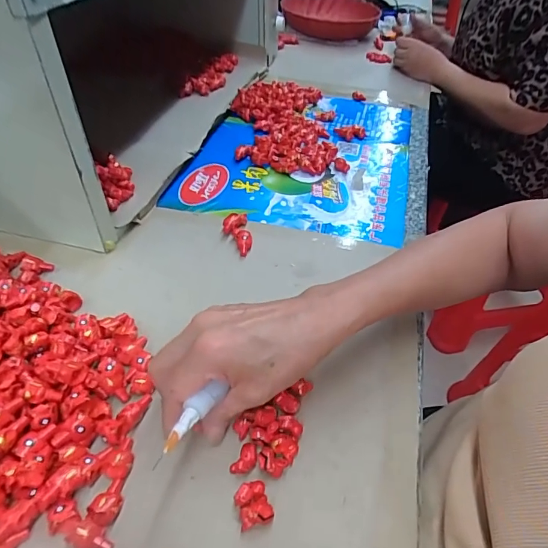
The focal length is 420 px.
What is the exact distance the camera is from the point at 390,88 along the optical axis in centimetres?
81.7

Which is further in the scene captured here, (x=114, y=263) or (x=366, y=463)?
(x=114, y=263)

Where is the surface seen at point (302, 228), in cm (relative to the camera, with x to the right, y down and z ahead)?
(3.4, -5.3, 48.9)

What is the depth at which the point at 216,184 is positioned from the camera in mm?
552

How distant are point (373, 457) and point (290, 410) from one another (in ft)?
0.227

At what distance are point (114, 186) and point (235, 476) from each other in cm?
34.0

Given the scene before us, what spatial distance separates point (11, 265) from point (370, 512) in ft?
1.283

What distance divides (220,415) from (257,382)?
0.133ft

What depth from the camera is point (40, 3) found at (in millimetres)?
318

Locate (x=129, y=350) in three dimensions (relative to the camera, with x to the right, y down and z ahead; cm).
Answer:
(-11.4, 6.2, 35.3)

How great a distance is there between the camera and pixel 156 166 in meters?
0.571

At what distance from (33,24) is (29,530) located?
0.333 metres

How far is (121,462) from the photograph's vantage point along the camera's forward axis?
11.56 inches

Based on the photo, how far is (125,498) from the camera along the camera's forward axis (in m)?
0.286

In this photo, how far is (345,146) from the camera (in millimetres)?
632

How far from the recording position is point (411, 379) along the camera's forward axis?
0.360 m

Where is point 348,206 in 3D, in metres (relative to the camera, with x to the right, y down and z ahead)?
(0.094, -0.084, 0.522)

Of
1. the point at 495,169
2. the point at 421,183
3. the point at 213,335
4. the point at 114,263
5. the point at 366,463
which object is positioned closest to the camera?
the point at 213,335

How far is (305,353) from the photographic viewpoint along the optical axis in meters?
0.278

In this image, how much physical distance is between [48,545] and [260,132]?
54.6cm

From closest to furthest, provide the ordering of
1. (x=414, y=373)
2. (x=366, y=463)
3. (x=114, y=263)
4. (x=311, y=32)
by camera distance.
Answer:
(x=366, y=463) → (x=414, y=373) → (x=114, y=263) → (x=311, y=32)

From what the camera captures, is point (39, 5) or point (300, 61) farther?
point (300, 61)

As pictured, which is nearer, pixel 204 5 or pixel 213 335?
pixel 213 335
